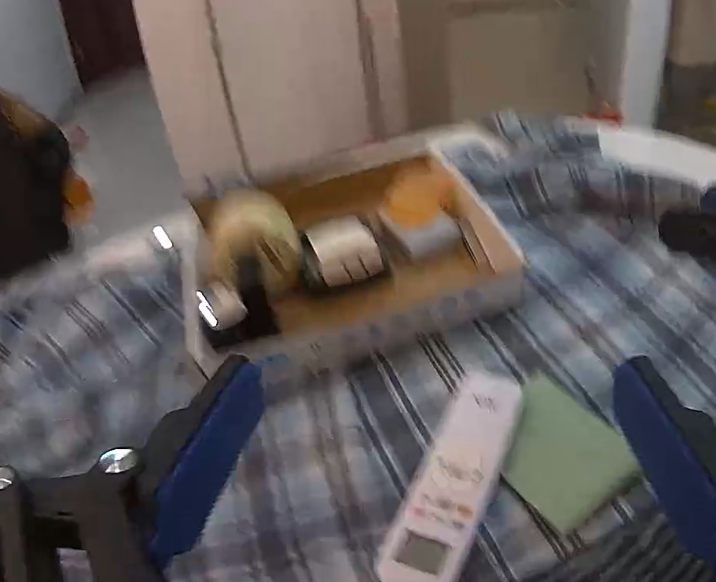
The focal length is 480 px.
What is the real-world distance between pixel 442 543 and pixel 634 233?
31.8 cm

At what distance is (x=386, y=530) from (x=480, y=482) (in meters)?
0.058

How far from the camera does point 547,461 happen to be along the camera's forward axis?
0.823 feet

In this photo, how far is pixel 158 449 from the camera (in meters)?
0.081

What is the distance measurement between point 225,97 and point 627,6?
4.963ft

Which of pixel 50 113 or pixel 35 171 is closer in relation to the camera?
pixel 35 171

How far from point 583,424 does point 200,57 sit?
166.6 centimetres

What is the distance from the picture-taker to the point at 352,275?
367mm

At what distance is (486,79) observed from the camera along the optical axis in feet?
4.371

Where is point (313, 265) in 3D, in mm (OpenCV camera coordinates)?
(-35, -20, 381)

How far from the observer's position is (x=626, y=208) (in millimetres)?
390

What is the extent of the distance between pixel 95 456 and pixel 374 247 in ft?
0.869

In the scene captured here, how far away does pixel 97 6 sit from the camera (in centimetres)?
316.9

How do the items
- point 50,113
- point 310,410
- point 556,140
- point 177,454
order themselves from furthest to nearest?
point 50,113 → point 556,140 → point 310,410 → point 177,454

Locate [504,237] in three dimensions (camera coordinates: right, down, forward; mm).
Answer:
(109, -39, 347)

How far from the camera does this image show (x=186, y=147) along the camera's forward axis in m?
1.700

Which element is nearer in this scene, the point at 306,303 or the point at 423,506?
the point at 423,506

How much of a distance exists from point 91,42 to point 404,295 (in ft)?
14.355

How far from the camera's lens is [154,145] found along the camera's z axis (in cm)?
245.5

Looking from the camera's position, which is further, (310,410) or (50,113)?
(50,113)

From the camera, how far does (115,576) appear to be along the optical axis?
5.1 cm

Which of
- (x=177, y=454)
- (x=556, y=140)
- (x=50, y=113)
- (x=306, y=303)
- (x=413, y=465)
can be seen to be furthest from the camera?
(x=50, y=113)

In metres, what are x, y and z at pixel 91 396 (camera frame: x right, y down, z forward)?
(-0.207, 0.086, 0.327)
